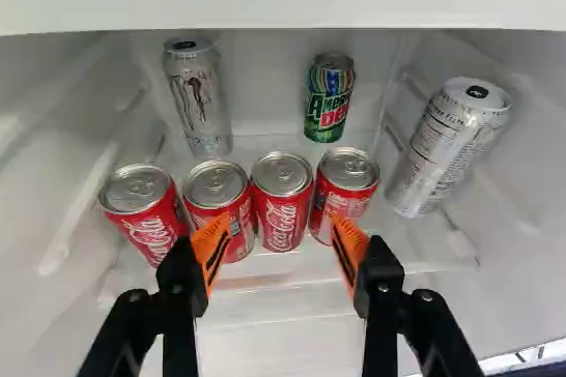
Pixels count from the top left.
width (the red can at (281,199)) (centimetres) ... 5.1
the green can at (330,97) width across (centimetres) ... 6.4
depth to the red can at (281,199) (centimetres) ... 20.8
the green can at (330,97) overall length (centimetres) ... 12.7
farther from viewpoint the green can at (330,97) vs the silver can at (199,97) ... green can
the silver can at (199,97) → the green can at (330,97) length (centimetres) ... 17.1
